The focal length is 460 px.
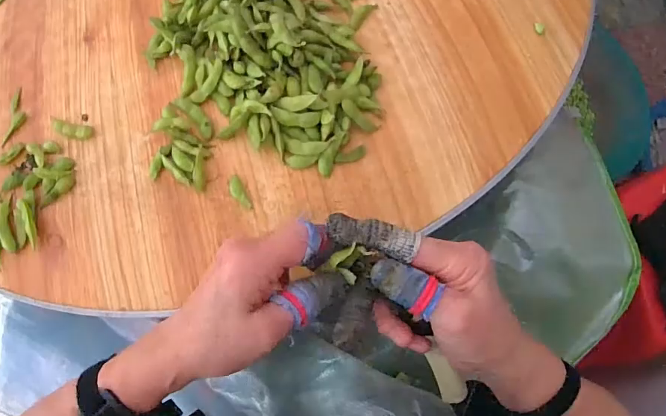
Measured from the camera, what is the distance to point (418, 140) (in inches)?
15.37

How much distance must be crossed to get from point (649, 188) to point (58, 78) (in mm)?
866

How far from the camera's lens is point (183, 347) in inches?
9.88

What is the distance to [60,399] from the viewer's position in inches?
10.05

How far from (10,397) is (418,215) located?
41.9 centimetres

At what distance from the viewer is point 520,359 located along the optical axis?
0.283 metres

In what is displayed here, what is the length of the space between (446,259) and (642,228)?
546mm

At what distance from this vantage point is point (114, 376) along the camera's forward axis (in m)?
0.253

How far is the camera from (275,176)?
0.378 m

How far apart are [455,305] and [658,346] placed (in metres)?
0.581

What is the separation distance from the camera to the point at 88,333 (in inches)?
15.55

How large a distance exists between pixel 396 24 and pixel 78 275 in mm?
375

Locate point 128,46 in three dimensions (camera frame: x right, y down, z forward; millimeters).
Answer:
(-202, -163, 406)

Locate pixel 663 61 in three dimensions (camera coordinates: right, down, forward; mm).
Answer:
(1071, -436, 1115)

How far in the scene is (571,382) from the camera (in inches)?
11.44

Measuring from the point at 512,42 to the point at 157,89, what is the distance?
1.160ft

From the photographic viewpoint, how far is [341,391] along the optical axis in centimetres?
36.7

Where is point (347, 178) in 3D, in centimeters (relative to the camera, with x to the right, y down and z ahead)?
(1.2, -2.4, 38.0)
